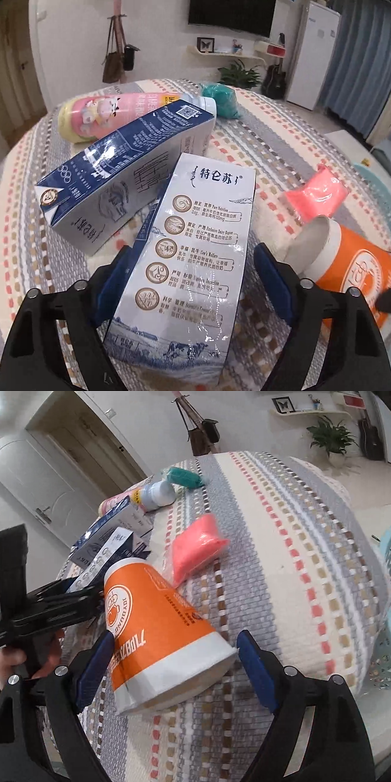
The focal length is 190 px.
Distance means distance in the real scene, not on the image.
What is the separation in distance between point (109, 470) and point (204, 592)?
3468mm

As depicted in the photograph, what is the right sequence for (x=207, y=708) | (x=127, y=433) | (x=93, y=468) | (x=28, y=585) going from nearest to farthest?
(x=207, y=708)
(x=28, y=585)
(x=127, y=433)
(x=93, y=468)

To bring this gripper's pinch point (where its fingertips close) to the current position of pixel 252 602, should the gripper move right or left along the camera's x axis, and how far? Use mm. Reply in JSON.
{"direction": "right", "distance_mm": 53}

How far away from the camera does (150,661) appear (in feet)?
0.276

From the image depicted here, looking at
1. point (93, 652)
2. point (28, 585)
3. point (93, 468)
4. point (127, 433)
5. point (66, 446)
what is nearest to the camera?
point (93, 652)

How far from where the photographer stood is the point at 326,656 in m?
0.086

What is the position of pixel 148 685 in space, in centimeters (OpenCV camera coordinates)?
(-2.1, 4.7, 7.8)

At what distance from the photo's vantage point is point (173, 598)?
4.57 inches

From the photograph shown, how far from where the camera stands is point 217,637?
3.80 inches

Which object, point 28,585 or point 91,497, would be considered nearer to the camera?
point 28,585

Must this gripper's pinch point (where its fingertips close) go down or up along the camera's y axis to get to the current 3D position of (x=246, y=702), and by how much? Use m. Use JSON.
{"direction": "down", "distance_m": 0.034}

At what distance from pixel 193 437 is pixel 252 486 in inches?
50.56

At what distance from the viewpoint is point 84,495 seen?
1689 mm

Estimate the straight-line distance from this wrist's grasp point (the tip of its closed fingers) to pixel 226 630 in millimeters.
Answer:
34

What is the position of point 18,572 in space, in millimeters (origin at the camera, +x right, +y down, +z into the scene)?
(-146, -12, 100)

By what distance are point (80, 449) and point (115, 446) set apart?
0.628 metres

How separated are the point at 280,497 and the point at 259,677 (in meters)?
0.177

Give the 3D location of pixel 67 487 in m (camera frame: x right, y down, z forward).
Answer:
(-1.359, -1.091, 1.434)

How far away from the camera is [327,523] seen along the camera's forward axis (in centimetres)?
12.7

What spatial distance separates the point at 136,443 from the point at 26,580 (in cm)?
151.4

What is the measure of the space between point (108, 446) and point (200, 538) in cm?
344.0

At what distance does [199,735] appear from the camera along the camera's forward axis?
93 mm

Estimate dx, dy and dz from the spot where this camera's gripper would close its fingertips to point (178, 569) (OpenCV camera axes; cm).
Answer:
(-0.3, -5.1, 3.2)

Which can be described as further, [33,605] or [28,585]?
[28,585]

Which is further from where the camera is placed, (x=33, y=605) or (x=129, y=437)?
(x=129, y=437)

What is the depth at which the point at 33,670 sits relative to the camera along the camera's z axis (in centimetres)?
11.7

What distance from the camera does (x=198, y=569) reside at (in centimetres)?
17.2
